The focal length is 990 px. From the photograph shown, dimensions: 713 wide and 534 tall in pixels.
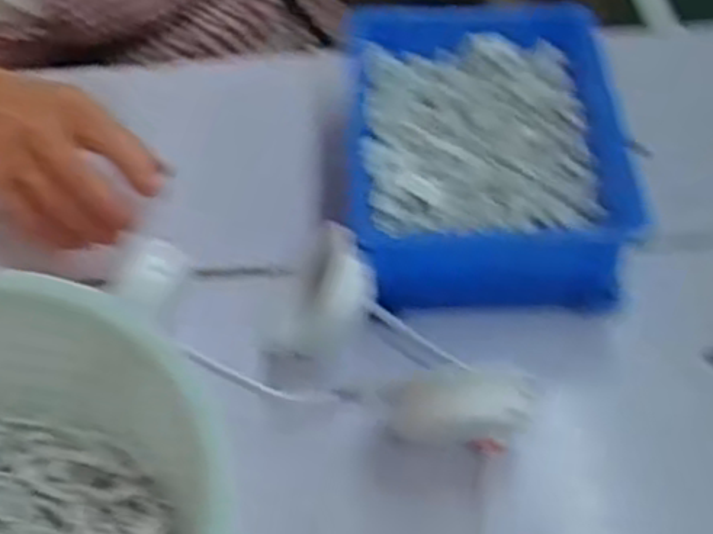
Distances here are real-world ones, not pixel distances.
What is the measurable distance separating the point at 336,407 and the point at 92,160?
185mm

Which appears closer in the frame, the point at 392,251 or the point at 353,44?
the point at 392,251

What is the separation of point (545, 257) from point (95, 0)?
446 millimetres

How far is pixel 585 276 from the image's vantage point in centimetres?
51.8

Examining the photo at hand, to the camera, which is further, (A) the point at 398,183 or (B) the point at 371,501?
(A) the point at 398,183

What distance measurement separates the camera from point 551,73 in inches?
23.89

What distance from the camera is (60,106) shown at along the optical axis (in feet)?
1.753

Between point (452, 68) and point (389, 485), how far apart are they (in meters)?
0.263

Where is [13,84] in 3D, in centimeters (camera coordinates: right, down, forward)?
(-19.0, -10.1, 54.8)

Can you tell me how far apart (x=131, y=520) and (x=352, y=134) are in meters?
0.244

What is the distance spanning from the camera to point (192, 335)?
21.16 inches

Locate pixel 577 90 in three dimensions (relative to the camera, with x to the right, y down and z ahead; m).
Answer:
(0.132, -0.105, 0.598)

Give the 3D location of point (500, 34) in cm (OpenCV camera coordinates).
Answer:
(9.0, -14.6, 62.7)

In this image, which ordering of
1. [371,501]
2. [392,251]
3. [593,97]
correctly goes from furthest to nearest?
[593,97] → [392,251] → [371,501]

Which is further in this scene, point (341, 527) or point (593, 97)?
point (593, 97)

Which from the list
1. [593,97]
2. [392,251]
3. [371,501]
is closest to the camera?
[371,501]

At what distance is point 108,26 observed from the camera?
31.28 inches

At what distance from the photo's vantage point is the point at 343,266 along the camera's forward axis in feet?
1.597

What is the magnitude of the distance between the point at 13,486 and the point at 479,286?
0.253 m

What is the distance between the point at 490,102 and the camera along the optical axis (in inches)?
23.12

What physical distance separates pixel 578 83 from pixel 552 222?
123 millimetres

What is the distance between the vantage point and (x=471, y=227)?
1.699ft

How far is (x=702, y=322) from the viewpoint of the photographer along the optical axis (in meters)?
0.671
